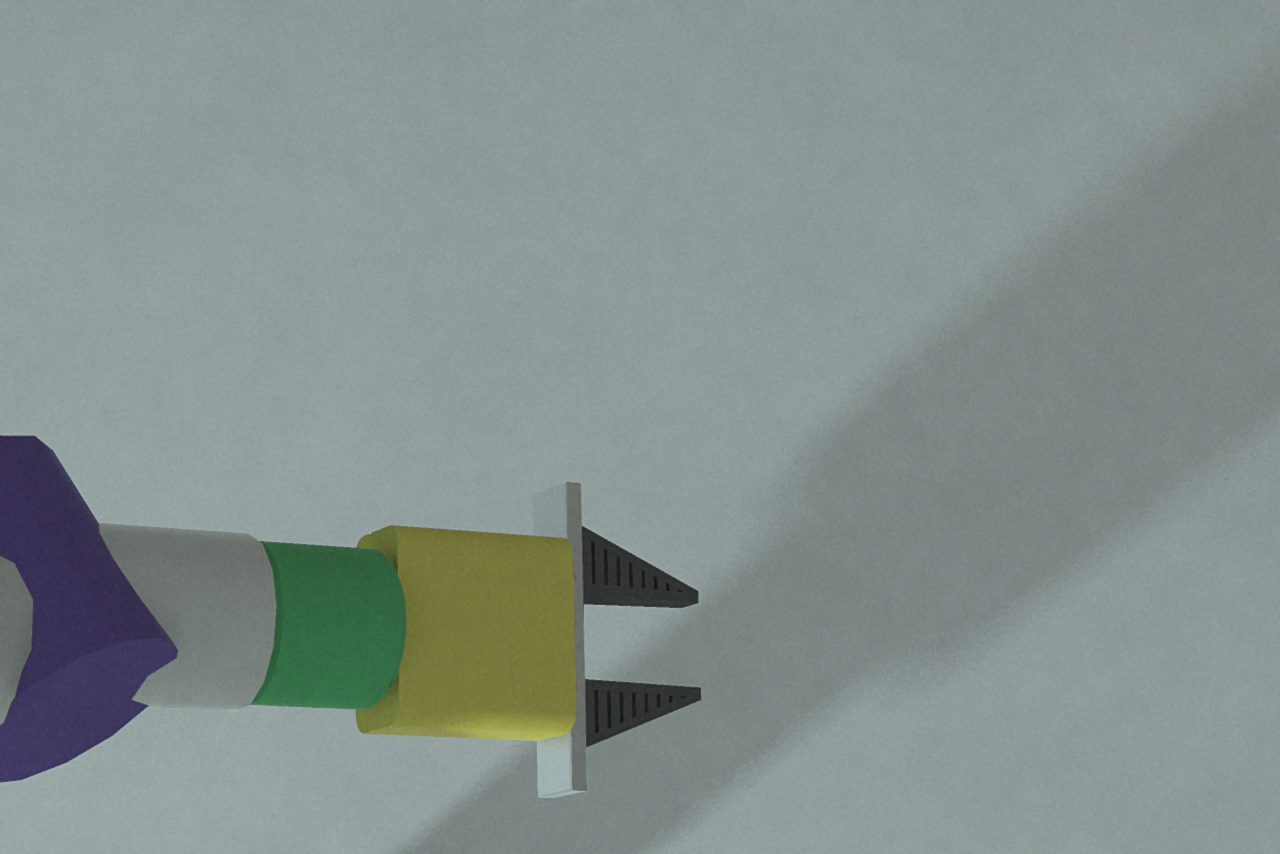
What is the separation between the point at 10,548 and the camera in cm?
90.6

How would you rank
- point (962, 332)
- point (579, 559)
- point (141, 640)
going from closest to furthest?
point (141, 640) < point (579, 559) < point (962, 332)

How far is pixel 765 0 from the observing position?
1.426m

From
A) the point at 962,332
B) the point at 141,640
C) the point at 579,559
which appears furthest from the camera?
the point at 962,332

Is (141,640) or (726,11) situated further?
(726,11)

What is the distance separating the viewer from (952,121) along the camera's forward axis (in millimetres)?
1403

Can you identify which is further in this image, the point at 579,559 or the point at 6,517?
the point at 579,559

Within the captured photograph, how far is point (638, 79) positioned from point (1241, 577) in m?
0.330

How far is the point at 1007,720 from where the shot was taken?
1.293 metres

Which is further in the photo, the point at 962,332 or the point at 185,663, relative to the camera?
the point at 962,332

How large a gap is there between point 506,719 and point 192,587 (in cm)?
10.9

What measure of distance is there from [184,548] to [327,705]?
0.067 meters

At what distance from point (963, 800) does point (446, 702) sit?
358mm

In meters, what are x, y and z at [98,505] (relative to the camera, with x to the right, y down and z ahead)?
(-0.216, 0.031, 1.324)

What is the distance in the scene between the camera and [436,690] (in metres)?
0.977

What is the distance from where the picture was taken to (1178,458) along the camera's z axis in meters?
1.341

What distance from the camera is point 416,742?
50.61 inches

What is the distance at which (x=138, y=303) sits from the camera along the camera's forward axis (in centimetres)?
136.1

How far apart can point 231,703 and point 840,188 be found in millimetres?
512

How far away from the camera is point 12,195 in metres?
1.381

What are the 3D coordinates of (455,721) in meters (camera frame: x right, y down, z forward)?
(-0.055, 0.087, 0.980)

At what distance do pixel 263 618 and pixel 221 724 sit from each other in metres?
0.353

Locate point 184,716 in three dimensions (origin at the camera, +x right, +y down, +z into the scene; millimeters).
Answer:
(-177, 113, 1288)
